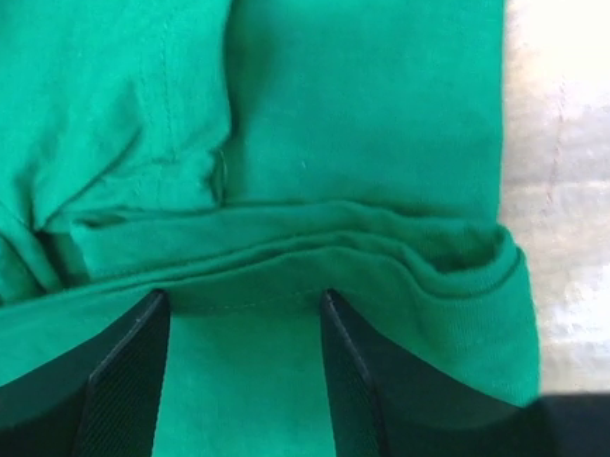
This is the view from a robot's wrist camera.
### is the camera less than 0.3 m away from pixel x=349, y=151
Reply YES or NO.
YES

### Which is nearer to us in this shot, pixel x=42, y=221 or pixel x=554, y=180? Tell me briefly.
Pixel x=554, y=180 sits closer.

### Depth estimate for pixel x=364, y=366, please. (in meters) Tell me briefly.
Pixel x=364, y=366 sits about 0.093 m away.

### Camera-to-pixel x=100, y=73 range? (in meters) Tell me briefly.
0.147 m from the camera.

